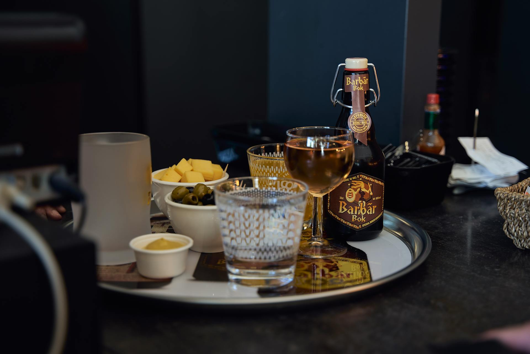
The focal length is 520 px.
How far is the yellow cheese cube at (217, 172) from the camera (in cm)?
97.4
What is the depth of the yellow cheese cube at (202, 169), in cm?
97.0
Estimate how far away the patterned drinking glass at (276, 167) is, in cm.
93.8
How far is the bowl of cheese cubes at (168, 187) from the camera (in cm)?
96.4
